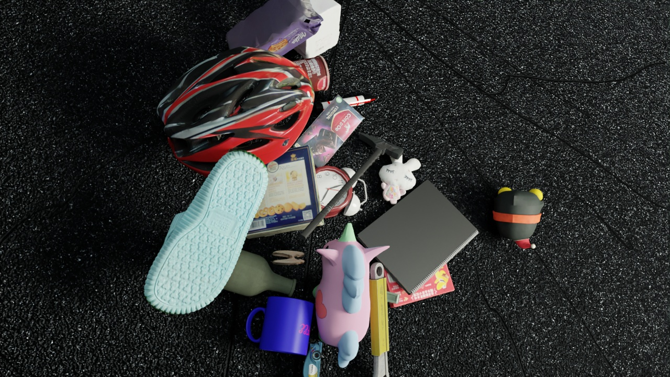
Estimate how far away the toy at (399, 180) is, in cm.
97.2
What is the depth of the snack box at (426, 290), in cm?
92.4
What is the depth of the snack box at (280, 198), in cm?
86.5
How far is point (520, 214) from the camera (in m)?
0.939
